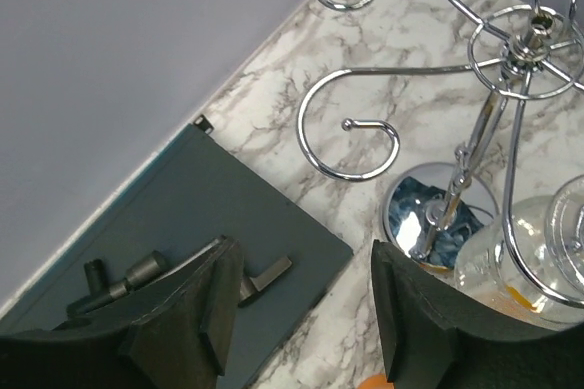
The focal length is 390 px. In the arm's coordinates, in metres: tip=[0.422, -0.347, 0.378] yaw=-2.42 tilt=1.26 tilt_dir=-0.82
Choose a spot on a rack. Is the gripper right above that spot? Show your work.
Rack: pixel (552, 30)
Where the gripper would land: (350, 325)
Offset right in the image ~ 0.122 m
Offset up in the image ~ 0.113 m
Image right, in the arm's axes = (cos(yaw), sin(yaw)) = (cos(-2.42), sin(-2.42)) = (-0.751, -0.661)
Image up, in the arm's axes = (-sin(yaw), cos(yaw)) = (0.661, -0.751)
Move = offset right * image right + offset up * image up = 0.122 * (-0.751, -0.661) + 0.113 * (0.661, -0.751) = (-0.017, -0.166) m
Goal = tip + move = (0.422, -0.347) + (-0.017, -0.166) = (0.405, -0.513) m
Length of the move = sqrt((-0.017)**2 + (-0.166)**2) = 0.167 m
Lined up (within 0.02 m)? 0.167 >= 0.02, so no
